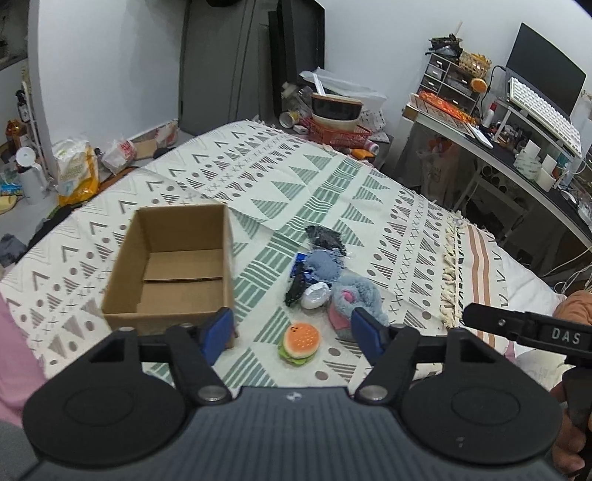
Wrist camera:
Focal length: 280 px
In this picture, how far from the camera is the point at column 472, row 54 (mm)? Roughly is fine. 626
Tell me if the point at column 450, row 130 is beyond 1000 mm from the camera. no
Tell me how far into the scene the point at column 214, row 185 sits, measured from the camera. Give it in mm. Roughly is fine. 586
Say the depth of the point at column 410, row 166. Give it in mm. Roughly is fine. 1069
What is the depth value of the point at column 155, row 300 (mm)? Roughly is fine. 371
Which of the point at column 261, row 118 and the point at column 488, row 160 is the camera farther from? point at column 261, row 118
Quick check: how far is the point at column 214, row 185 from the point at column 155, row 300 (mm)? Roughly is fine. 307
